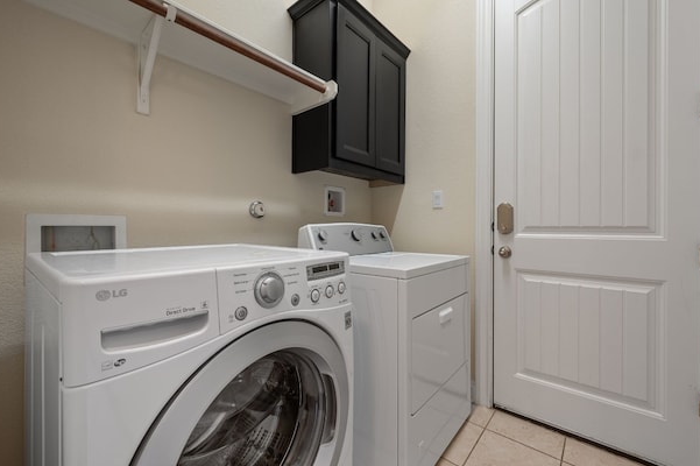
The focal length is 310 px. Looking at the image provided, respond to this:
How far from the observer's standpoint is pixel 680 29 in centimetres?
115

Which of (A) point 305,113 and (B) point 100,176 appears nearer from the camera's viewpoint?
(B) point 100,176

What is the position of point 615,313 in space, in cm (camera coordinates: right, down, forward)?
(115, 35, 131)

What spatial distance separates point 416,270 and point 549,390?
103 centimetres

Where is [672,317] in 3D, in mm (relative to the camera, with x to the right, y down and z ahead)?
(1272, 332, 1190)

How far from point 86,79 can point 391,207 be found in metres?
1.57

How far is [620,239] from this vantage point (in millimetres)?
1290

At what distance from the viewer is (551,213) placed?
4.76 feet

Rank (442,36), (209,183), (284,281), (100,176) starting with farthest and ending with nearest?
(442,36)
(209,183)
(100,176)
(284,281)

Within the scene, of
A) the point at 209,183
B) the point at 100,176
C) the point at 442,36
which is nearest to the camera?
the point at 100,176

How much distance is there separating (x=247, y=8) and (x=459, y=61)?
114cm

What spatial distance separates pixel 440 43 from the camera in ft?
5.92

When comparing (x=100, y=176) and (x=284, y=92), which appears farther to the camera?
(x=284, y=92)

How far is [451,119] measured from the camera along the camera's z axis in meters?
1.77

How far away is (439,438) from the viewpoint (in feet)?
4.12

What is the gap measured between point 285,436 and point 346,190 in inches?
53.4

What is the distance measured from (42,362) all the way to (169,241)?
1.96 ft

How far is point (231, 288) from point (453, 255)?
1257mm

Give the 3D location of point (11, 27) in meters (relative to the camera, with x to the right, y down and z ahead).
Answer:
(-0.94, -0.57, 0.87)

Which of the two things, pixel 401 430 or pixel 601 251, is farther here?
pixel 601 251

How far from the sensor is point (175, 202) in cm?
119

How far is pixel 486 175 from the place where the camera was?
163 centimetres

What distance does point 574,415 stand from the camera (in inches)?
55.3
